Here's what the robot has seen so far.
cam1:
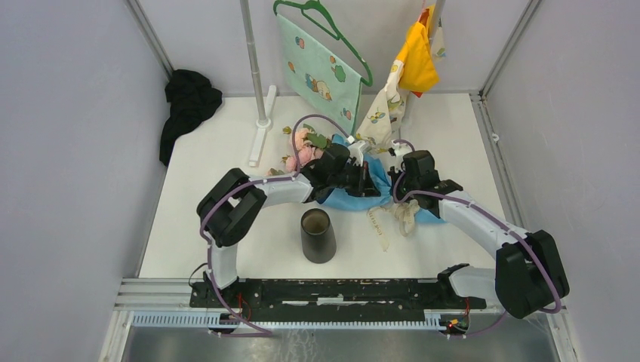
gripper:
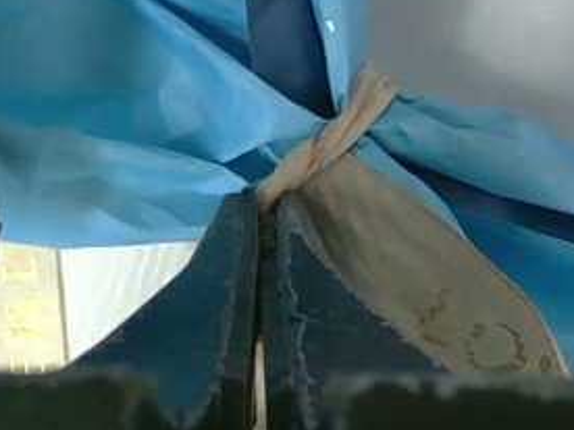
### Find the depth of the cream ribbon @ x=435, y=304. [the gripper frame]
Roughly 14.3 centimetres

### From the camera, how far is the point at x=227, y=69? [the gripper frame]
Roughly 15.3 centimetres

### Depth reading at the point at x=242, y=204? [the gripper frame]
Roughly 13.8 centimetres

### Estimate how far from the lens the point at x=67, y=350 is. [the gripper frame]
Roughly 23.3 centimetres

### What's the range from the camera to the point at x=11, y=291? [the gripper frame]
Roughly 23.0 centimetres

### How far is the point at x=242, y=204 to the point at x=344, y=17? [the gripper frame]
Roughly 3.8 centimetres

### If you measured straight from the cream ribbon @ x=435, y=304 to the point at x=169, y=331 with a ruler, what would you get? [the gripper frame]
Roughly 6.3 centimetres

